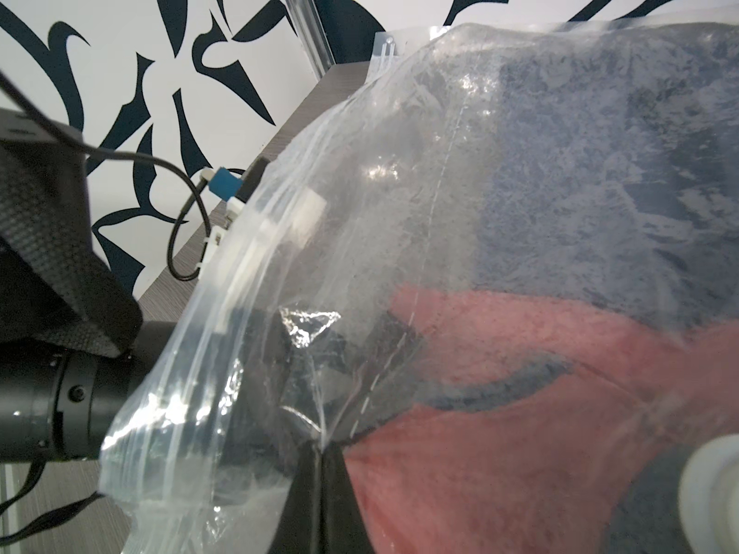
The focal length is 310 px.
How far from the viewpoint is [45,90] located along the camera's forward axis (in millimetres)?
322

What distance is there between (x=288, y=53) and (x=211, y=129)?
196 mm

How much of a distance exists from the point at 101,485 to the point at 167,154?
47.8 cm

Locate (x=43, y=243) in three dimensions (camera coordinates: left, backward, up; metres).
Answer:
(0.096, -0.080, 0.009)

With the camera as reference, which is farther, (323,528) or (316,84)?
(316,84)

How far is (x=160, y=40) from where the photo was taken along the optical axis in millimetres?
392

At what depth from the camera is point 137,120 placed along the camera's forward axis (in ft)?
1.309

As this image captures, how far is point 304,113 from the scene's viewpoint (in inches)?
20.72

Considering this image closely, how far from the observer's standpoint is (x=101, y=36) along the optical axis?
13.60 inches

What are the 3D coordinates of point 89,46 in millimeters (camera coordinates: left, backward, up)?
(342, -340, 264)

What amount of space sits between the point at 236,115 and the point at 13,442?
0.519 metres

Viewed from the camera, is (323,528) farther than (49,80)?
No

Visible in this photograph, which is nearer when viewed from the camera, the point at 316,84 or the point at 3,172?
the point at 3,172

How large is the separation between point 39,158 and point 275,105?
0.542 metres

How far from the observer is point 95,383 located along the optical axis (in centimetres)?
11.0

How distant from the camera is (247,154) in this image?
0.537 meters

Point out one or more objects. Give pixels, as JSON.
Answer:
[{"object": "vacuum bag", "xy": [236, 298]}]

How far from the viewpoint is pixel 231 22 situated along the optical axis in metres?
0.453
